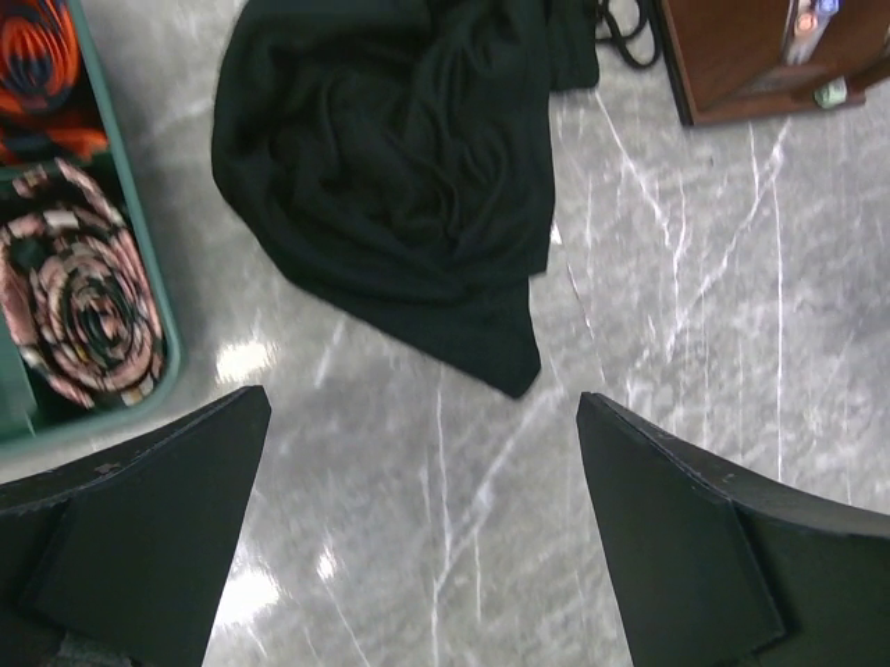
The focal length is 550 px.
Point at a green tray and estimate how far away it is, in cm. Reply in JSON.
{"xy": [38, 417], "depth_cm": 22.5}
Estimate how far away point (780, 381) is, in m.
0.443
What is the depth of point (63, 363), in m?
0.244
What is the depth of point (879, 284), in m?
0.486
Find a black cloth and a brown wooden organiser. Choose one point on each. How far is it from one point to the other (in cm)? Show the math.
Black cloth: pixel (384, 160), depth ≈ 30.8 cm
Brown wooden organiser: pixel (725, 45), depth ≈ 38.3 cm
Gap across the image ≈ 25.7 cm
Depth gap = 38.3 - 30.8 = 7.5 cm
Distance = sqrt(gap across the image^2 + depth gap^2) = sqrt(25.7^2 + 7.5^2) = 26.8 cm
